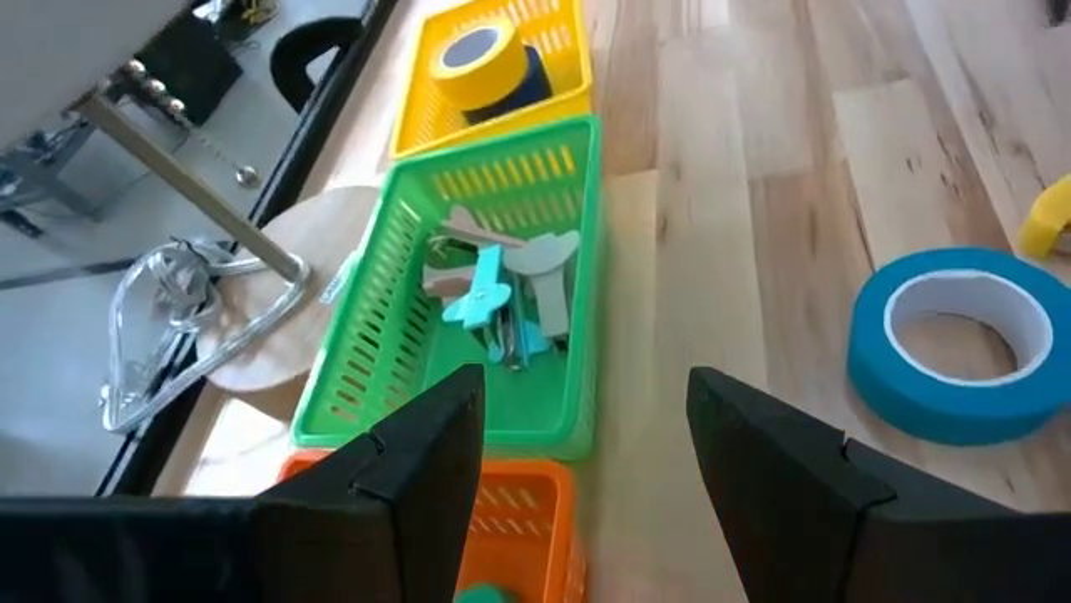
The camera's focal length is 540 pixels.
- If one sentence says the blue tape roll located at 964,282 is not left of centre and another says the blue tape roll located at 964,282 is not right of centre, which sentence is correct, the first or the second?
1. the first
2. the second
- 1.
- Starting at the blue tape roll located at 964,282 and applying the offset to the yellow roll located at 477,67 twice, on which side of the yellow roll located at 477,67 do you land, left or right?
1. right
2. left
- 2.
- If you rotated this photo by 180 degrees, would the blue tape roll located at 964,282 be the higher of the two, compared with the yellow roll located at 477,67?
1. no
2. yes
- 2.
